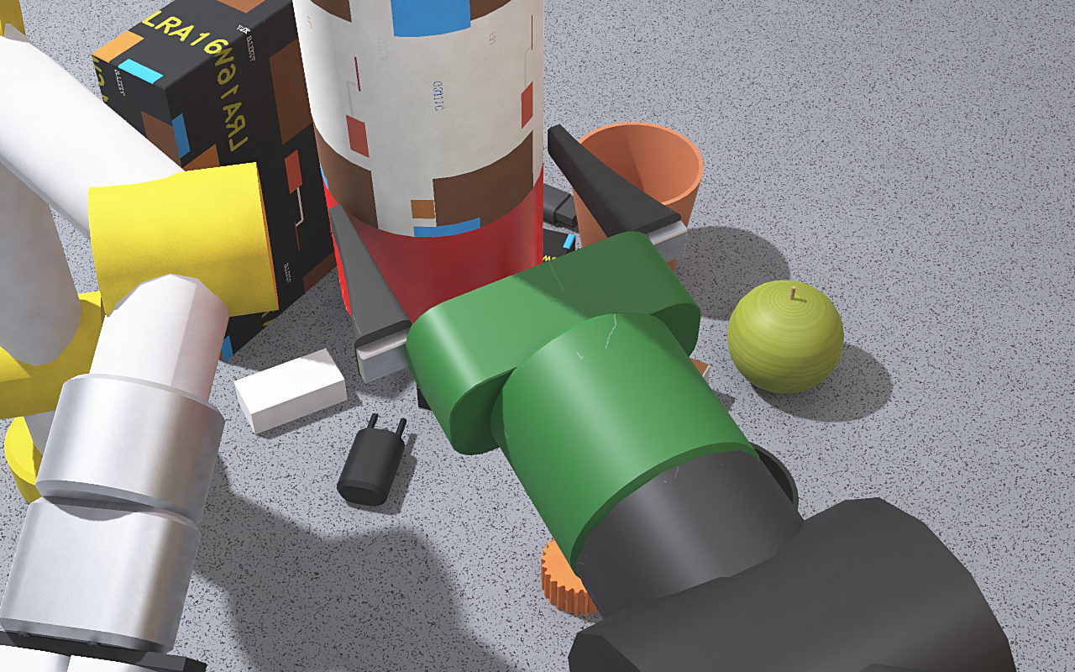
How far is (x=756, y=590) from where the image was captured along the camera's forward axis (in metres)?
0.427

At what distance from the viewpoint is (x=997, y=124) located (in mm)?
1181

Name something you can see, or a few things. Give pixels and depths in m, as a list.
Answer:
- plug (372, 464): 0.910 m
- bottle (431, 136): 0.520 m

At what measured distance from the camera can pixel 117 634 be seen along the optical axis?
1.891ft

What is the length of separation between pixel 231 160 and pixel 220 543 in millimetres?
233

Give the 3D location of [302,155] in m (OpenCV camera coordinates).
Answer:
(-0.153, -0.118, 0.974)

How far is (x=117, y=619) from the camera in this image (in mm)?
578

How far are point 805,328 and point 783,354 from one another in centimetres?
2.2

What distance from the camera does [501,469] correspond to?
0.937 metres

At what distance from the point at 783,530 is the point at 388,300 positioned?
0.166 m

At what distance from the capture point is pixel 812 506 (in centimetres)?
91.7

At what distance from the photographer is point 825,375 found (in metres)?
0.954

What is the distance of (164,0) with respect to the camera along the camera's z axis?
1.300 meters

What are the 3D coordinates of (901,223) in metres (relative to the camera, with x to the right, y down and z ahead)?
(0.268, -0.083, 1.099)

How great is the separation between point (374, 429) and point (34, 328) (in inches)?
8.57

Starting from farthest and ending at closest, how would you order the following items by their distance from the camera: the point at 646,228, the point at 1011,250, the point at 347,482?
1. the point at 1011,250
2. the point at 347,482
3. the point at 646,228

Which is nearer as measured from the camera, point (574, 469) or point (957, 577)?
point (957, 577)

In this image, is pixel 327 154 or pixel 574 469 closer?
pixel 574 469
